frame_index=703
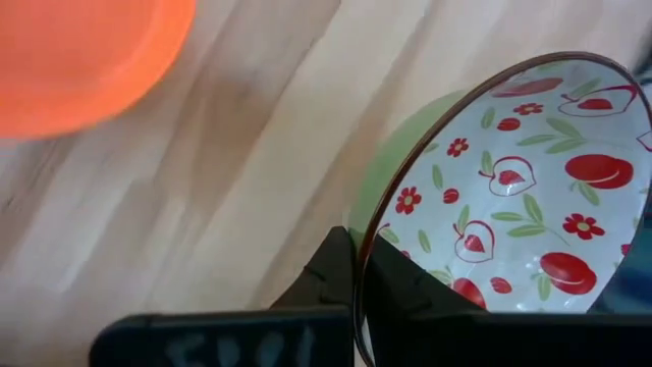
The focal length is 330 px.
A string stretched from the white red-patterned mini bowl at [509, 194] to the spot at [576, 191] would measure 3.0 centimeters.
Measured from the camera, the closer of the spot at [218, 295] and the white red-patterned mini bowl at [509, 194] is the white red-patterned mini bowl at [509, 194].
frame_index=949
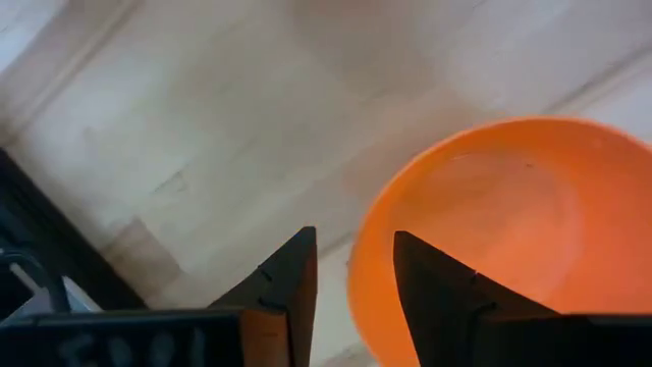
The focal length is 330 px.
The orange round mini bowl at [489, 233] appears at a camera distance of 16.2 centimeters.
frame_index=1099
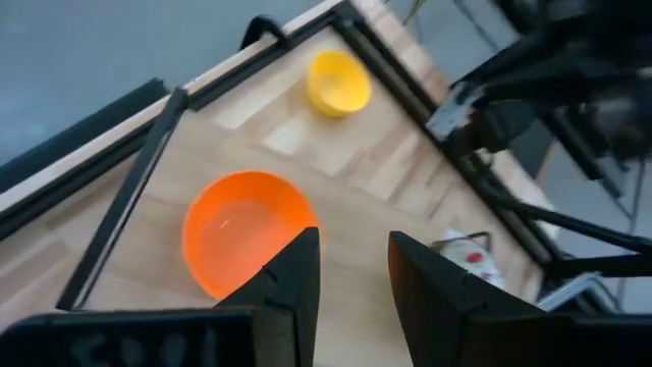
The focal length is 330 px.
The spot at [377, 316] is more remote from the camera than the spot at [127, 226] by 8.6 centimeters.
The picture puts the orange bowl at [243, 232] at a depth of 31.8 centimeters.
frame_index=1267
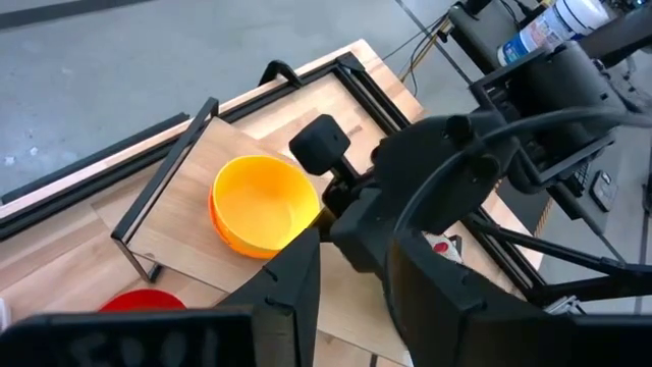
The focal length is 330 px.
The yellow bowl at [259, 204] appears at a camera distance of 40.5 centimeters.
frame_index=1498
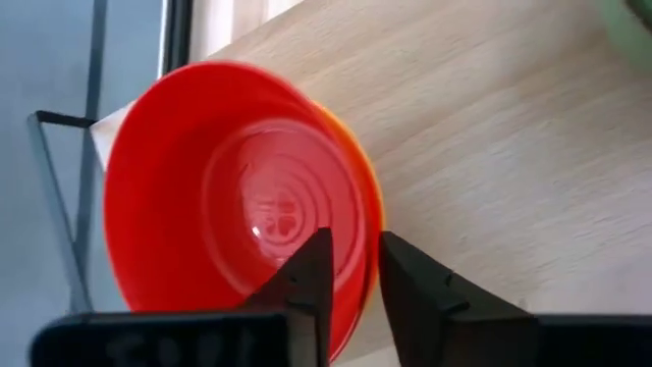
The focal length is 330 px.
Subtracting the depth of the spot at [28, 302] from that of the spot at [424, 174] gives -132.8 centimeters.
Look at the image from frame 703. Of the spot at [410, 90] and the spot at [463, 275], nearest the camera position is the spot at [463, 275].
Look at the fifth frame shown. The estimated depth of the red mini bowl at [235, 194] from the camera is 17.5 centimeters.
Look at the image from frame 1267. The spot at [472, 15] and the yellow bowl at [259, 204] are 98.0 centimeters apart.
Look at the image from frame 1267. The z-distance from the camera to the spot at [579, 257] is 66.3 centimeters.
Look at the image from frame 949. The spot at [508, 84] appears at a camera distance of 14.6 centimeters.
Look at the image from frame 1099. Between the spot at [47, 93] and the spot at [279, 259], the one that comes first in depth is the spot at [279, 259].
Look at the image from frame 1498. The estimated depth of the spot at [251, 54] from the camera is 20.9 centimeters.
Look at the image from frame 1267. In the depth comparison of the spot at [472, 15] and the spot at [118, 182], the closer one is the spot at [118, 182].
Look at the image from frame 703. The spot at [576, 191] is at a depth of 15.4 centimeters.
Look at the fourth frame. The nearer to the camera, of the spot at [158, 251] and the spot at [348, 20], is the spot at [158, 251].
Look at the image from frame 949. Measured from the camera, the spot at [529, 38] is 14.0 centimeters away.
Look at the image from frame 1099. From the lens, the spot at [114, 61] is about 128.9 centimeters away.
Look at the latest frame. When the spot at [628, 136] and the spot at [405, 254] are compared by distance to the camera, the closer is the spot at [405, 254].
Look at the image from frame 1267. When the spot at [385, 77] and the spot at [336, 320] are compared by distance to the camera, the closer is the spot at [336, 320].
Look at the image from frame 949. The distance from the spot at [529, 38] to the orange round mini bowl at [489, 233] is 9.0 centimeters.
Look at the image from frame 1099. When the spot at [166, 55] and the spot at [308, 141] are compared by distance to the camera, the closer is the spot at [308, 141].
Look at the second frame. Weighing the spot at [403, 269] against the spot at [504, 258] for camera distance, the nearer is the spot at [403, 269].
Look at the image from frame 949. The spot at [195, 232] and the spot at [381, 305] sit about 10.6 centimeters from each other.
